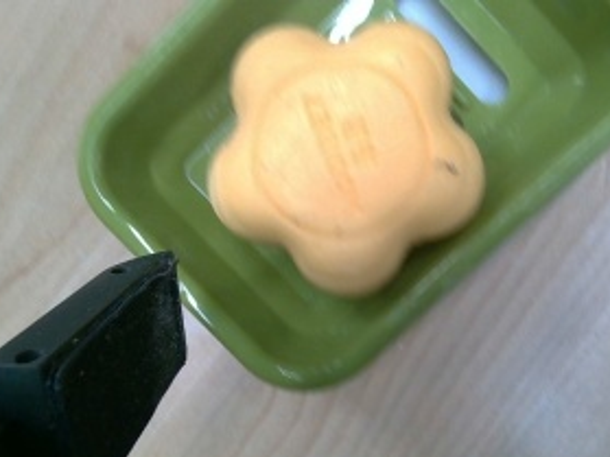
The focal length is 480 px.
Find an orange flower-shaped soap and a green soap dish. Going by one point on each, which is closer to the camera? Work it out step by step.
Orange flower-shaped soap: pixel (350, 165), depth ≈ 10.0 cm
Green soap dish: pixel (147, 173), depth ≈ 12.9 cm
Comparison: 10.0 < 12.9
Answer: orange flower-shaped soap
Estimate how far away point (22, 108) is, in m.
0.151
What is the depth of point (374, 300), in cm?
12.7
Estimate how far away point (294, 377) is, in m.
0.120
